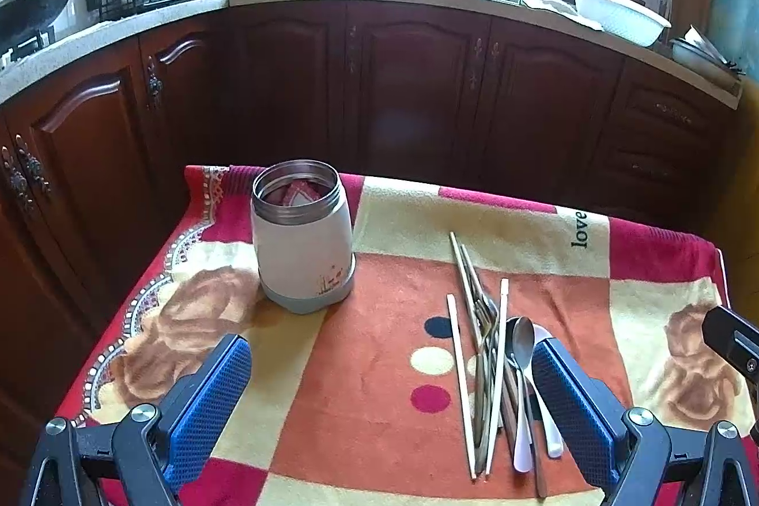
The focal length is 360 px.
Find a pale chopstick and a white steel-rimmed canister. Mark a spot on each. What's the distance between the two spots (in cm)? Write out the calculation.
Pale chopstick: pixel (451, 301), depth ≈ 37.7 cm
White steel-rimmed canister: pixel (304, 246), depth ≈ 30.3 cm
Gap across the image ≈ 15.2 cm
Depth gap = 37.7 − 30.3 = 7.4 cm
Distance = √(gap across the image² + depth gap²) = √(15.2² + 7.4²) = 16.9 cm
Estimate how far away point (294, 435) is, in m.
0.260
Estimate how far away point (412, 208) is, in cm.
43.2
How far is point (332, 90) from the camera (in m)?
1.012
